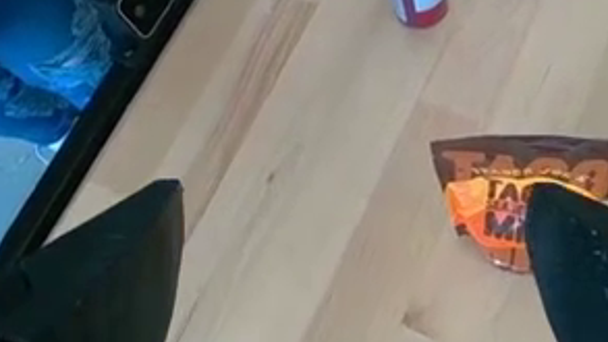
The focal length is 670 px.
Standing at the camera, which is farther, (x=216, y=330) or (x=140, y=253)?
(x=216, y=330)

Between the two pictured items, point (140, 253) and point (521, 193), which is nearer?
point (140, 253)

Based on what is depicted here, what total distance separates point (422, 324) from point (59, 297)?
1.103 feet

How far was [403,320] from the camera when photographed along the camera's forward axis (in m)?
0.388

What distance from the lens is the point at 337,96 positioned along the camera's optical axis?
442 mm

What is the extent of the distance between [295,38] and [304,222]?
0.132 meters

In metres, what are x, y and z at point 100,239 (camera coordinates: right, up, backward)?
(-0.025, -0.008, -0.083)

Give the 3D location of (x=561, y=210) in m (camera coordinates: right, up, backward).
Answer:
(0.036, -0.005, -0.096)

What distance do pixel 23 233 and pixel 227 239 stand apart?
14.7 centimetres

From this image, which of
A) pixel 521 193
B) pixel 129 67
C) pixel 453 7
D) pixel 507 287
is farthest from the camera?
pixel 129 67

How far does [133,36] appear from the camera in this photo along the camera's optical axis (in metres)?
0.468

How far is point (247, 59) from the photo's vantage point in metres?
0.468

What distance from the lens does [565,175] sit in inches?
11.45

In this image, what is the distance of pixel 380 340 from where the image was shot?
1.270 ft

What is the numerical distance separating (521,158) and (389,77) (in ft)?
0.531

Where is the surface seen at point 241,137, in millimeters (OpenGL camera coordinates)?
(-41, 23, -449)

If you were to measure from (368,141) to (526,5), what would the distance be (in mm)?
137

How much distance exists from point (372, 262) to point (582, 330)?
0.311m

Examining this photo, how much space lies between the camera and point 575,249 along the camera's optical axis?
9.2cm

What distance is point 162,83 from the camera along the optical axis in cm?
47.9

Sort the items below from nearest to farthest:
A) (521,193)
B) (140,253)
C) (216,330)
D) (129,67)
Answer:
(140,253) → (521,193) → (216,330) → (129,67)

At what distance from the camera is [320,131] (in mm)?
437

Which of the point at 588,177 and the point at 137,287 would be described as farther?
the point at 588,177
